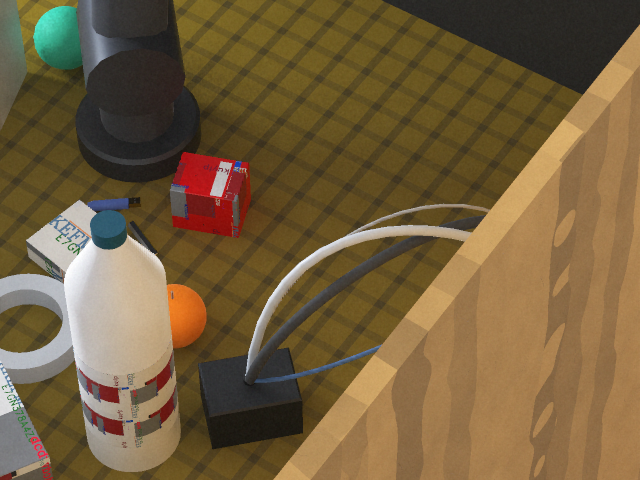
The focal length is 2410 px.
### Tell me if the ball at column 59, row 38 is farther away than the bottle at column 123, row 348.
yes

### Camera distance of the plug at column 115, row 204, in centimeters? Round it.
about 242 centimetres

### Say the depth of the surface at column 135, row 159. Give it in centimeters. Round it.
about 243 centimetres

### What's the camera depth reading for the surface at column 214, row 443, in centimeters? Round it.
about 224 centimetres

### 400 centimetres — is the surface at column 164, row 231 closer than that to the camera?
yes

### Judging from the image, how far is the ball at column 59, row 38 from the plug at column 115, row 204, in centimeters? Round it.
about 20 centimetres

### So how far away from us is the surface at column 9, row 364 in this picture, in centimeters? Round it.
about 228 centimetres

